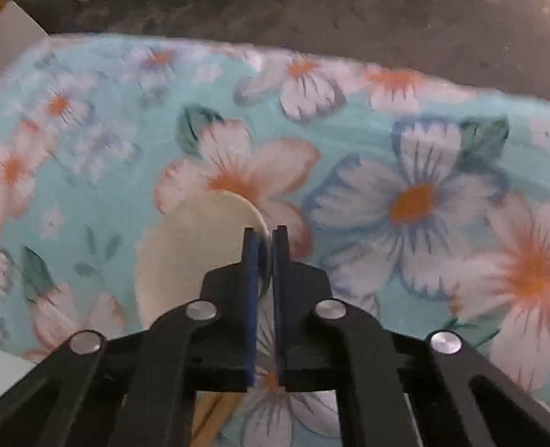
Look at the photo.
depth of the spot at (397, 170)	13.8 centimetres
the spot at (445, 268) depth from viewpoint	12.1 centimetres
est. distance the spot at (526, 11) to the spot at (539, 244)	108.9 centimetres
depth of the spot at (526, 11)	76.5 centimetres
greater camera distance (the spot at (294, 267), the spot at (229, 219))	the spot at (229, 219)
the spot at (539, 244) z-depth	11.3 centimetres
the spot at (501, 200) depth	12.3 centimetres
